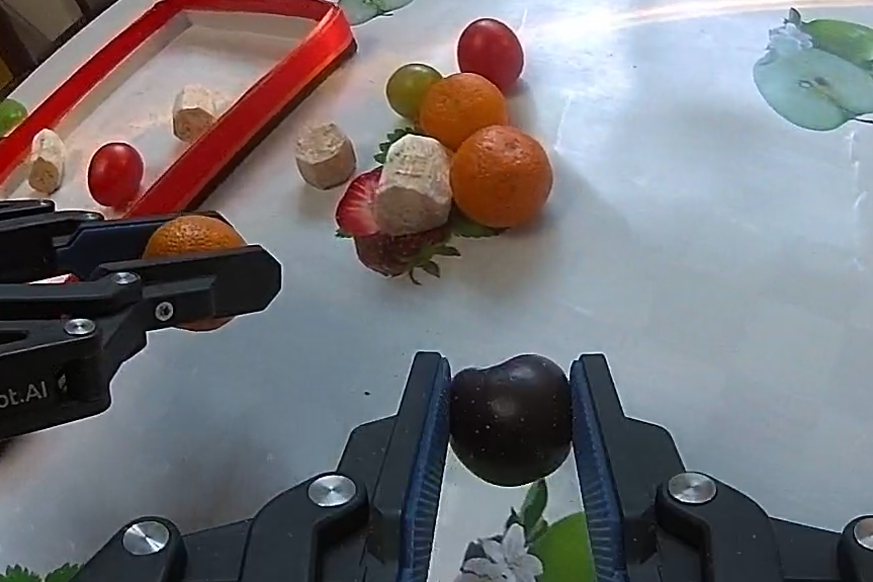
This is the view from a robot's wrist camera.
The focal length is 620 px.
Pretend the robot grabs the orange @ 502,169 and brings it to the red tray @ 283,87. Does the gripper carry it left or right in the frame? Answer: Left.
Is the orange @ 502,169 narrow enough to fit between fingers with a 2 cm opening? (yes/no) Answer: No.
Moving the red tomato @ 491,51 horizontally to reach the red tray @ 283,87: right or left? Answer: Left.
